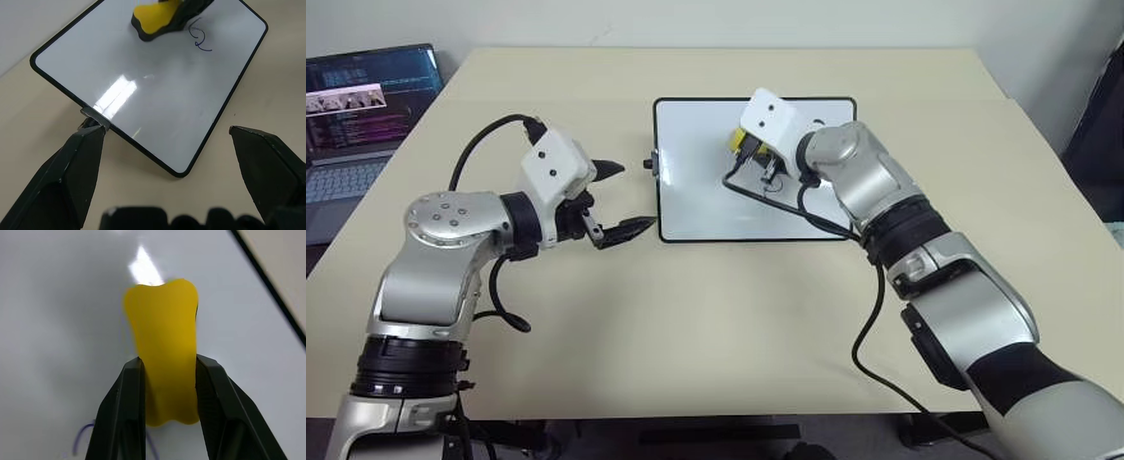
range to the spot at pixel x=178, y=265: 0.11 meters
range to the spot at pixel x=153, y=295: 0.09 meters
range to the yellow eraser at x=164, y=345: 0.09 meters
